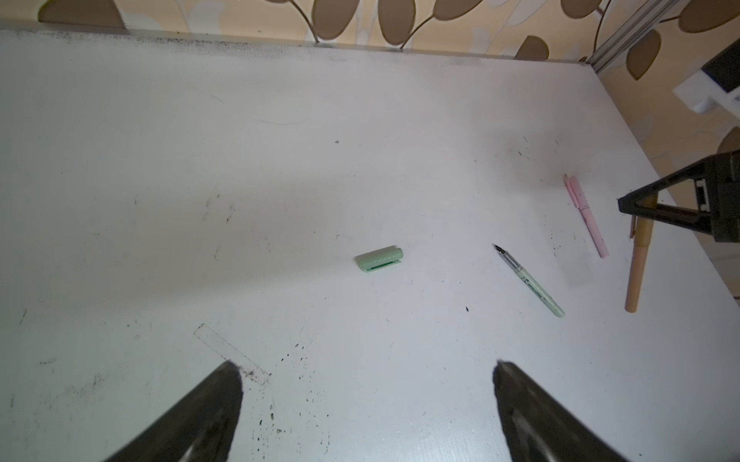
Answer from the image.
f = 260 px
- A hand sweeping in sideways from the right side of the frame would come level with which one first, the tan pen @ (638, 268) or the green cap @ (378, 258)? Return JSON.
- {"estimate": "the tan pen"}
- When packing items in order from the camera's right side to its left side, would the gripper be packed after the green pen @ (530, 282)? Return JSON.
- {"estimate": "yes"}
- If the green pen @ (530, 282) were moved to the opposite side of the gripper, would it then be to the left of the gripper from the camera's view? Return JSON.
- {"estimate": "yes"}
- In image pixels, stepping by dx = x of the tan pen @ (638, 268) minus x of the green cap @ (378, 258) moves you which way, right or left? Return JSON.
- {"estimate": "right"}
